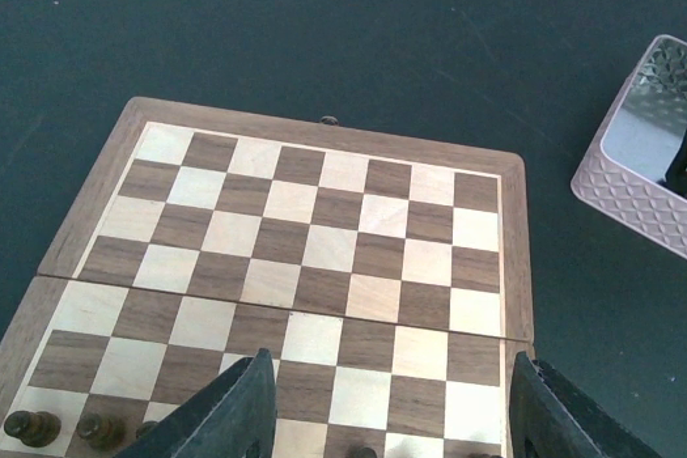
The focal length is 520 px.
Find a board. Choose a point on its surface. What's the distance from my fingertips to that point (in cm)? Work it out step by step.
Where the fingertips would meet: pixel (395, 385), depth ~ 9.6 cm
Board: pixel (225, 234), depth ~ 31.5 cm
Ahead = object depth - fingertip depth = 31.5 - 9.6 = 21.9 cm
Right of the fingertips ~ -10.3 cm
Down from the fingertips ~ -1.7 cm
Total distance = sqrt(ahead**2 + right**2 + down**2) = sqrt(21.9**2 + (-10.3)**2 + (-1.7)**2) = 24.3 cm
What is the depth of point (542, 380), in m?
0.080
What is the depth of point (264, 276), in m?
0.303
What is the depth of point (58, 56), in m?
0.408
